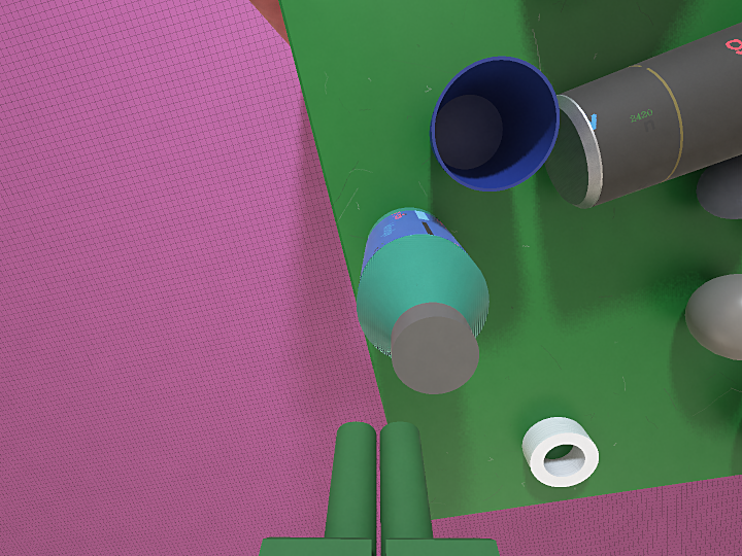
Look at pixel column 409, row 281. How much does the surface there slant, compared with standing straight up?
30 degrees
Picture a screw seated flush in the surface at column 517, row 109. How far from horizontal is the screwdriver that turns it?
6 degrees
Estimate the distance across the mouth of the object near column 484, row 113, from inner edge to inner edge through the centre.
5.8 cm
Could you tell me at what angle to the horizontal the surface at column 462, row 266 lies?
61 degrees
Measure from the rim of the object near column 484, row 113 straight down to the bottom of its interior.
6.6 cm
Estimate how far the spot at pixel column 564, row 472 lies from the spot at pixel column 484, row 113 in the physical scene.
28.3 cm
